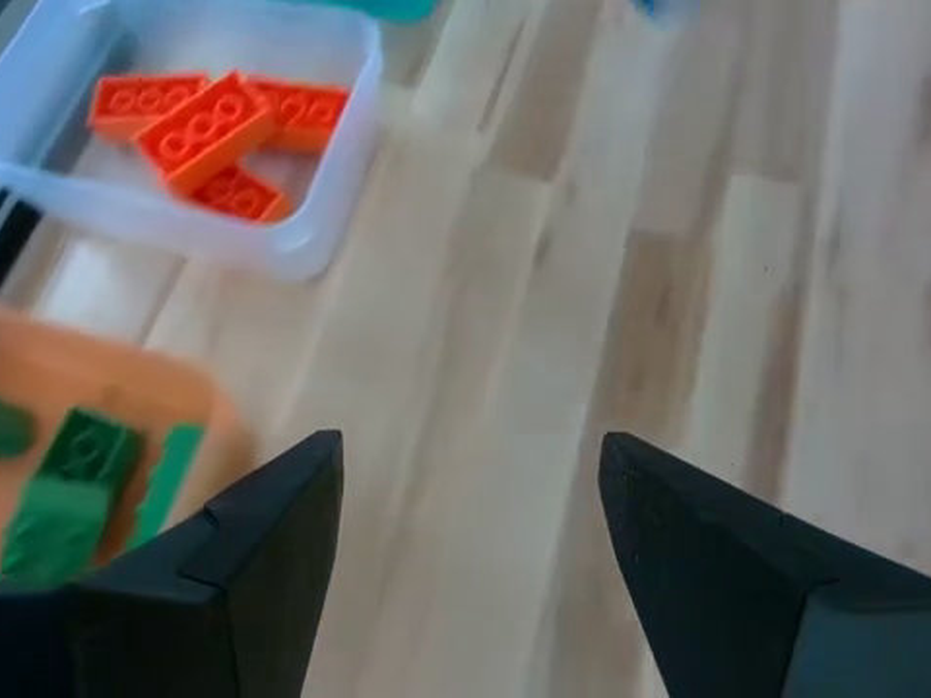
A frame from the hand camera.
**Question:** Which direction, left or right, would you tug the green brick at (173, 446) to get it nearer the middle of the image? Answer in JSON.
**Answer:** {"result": "right"}

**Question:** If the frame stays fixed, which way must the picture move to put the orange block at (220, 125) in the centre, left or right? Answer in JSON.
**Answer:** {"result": "right"}

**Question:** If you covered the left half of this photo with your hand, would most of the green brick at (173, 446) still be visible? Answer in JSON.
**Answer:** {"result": "no"}

